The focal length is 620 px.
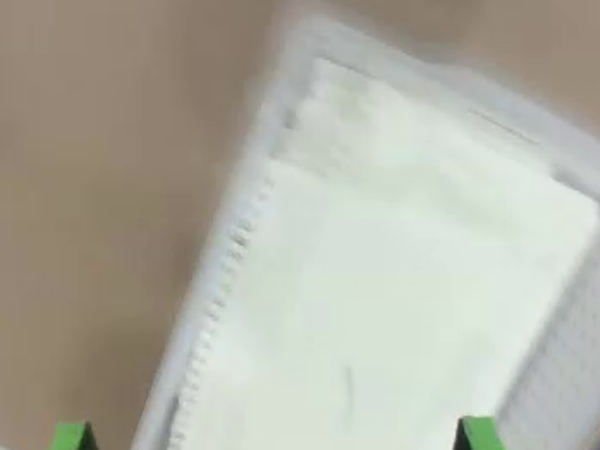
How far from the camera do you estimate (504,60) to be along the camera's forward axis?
1.062 feet

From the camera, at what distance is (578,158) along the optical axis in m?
0.277

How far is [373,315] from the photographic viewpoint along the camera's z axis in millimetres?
349

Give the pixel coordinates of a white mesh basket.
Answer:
[219, 273]

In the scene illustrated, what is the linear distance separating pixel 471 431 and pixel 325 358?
0.230m

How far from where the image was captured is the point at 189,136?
0.333 metres

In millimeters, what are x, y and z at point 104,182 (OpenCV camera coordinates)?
(-109, -25, 339)

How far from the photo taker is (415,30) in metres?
0.320

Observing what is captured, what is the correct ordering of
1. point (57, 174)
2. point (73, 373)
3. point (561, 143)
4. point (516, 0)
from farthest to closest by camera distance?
1. point (73, 373)
2. point (57, 174)
3. point (516, 0)
4. point (561, 143)

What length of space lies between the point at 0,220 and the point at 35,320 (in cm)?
6.4

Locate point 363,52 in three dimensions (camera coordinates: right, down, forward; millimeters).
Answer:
(27, -76, 268)

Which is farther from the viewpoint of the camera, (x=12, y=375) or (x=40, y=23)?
(x=12, y=375)

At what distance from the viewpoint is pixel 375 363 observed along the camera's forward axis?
0.355m

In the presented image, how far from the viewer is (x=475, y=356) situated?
358 millimetres

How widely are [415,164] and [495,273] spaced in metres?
0.083

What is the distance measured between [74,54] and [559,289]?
0.309m

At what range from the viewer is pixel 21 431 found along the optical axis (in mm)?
374

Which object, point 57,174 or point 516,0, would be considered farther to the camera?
point 57,174
